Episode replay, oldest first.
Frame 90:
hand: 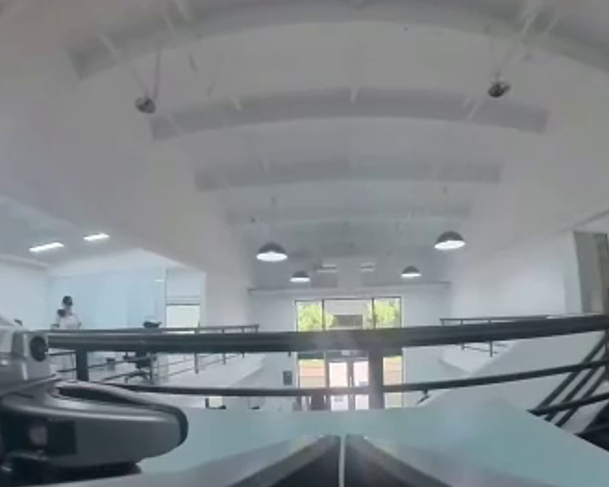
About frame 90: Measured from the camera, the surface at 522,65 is 2.42 metres away.
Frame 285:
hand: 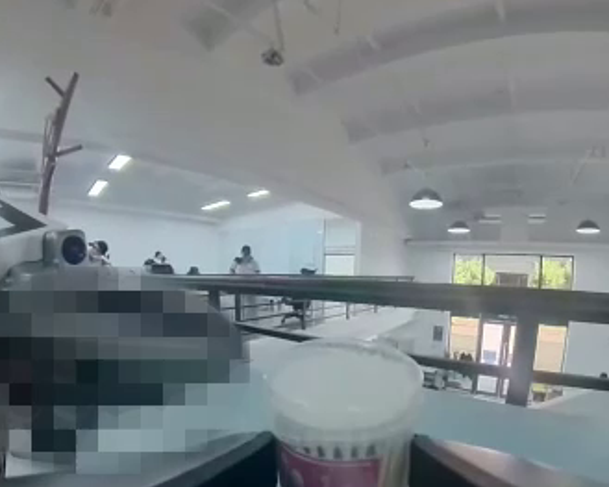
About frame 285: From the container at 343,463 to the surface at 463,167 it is 6.17 metres.
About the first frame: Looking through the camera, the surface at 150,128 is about 4.02 metres away.
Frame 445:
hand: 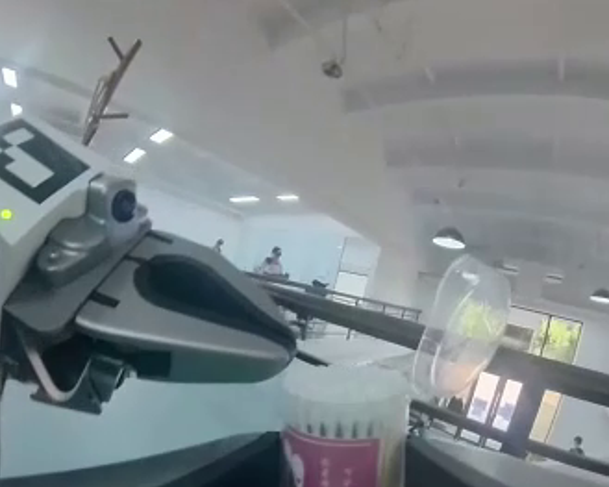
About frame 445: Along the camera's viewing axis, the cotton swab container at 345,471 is 0.07 metres out.
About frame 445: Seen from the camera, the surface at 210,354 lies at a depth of 0.12 metres.
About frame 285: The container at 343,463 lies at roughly 0.06 metres from the camera.
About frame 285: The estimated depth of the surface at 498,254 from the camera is 5.60 metres.
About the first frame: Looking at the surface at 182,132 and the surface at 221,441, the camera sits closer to the surface at 221,441.
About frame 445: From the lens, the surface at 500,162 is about 3.93 metres away.
